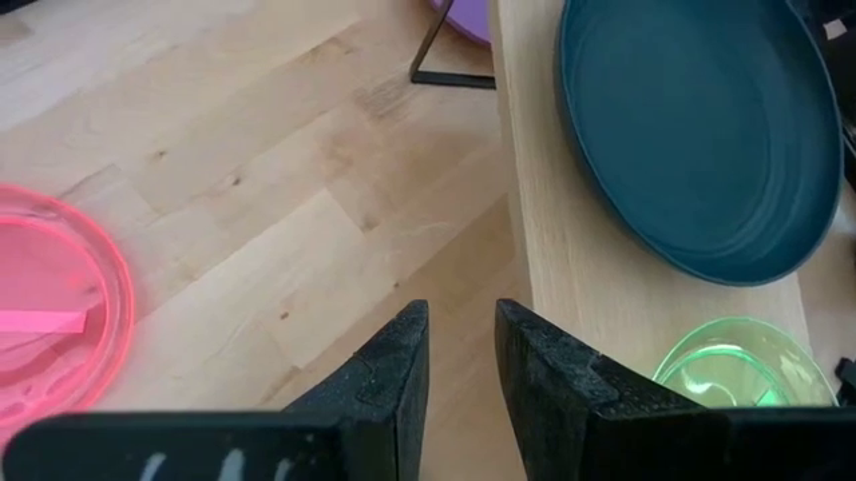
[request] In this photo, with respect to the dark plate located at [697, 102], does the pink plate located at [67, 291] appear left or right?
[reply] left
[request] To get to the dark plate located at [697, 102], what vertical direction in the photo does the pink plate located at [67, 291] need to move in?
[reply] up
[request] Suppose the gripper extends 25 cm forward. Do the fingertips end up beyond the point level with the pink plate located at [67, 291]?
[reply] yep
